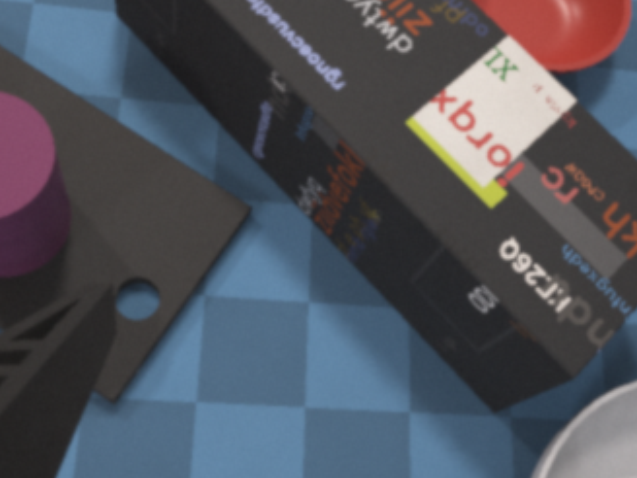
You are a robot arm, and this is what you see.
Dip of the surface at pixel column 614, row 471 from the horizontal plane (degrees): 28°
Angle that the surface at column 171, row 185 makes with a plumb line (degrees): 90°
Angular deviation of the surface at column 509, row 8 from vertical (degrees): 90°
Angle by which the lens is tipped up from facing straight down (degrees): 21°
